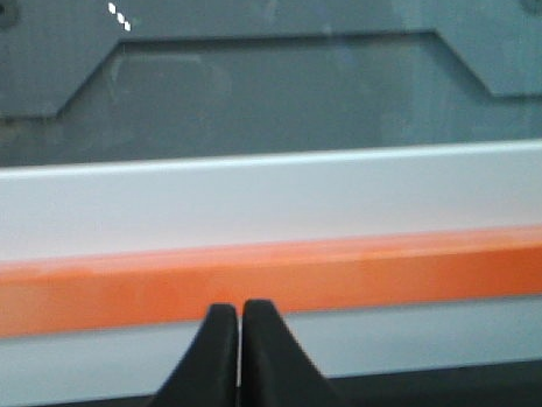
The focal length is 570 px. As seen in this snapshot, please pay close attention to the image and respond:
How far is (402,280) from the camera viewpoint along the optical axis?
0.232 metres

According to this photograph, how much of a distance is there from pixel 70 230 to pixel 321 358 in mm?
118

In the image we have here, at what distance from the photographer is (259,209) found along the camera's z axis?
0.782 feet

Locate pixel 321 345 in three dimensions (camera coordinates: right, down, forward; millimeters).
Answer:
(21, 60, 246)

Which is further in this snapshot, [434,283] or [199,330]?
[434,283]

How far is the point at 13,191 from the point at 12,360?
6.9 cm

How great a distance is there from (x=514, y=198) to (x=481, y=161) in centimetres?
2.4

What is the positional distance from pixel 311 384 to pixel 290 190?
15.7 centimetres

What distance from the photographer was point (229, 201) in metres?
0.235

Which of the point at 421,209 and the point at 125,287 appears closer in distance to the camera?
the point at 125,287

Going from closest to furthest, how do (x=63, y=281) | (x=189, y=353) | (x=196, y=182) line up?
(x=189, y=353)
(x=63, y=281)
(x=196, y=182)

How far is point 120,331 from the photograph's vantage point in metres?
0.233

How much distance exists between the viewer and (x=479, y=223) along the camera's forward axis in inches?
10.10

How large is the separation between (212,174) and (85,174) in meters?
0.050

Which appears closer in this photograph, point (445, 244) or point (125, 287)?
point (125, 287)

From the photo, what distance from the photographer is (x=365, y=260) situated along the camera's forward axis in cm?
22.8

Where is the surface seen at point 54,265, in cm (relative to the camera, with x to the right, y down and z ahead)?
(-8.5, 2.4, 22.1)

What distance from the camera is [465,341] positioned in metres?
0.260

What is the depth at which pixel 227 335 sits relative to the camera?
3.90 inches

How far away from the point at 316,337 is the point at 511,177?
0.353 ft

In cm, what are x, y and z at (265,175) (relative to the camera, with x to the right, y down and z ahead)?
(-0.2, -1.1, 23.5)

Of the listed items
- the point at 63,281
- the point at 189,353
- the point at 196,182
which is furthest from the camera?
the point at 196,182

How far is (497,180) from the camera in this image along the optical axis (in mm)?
252
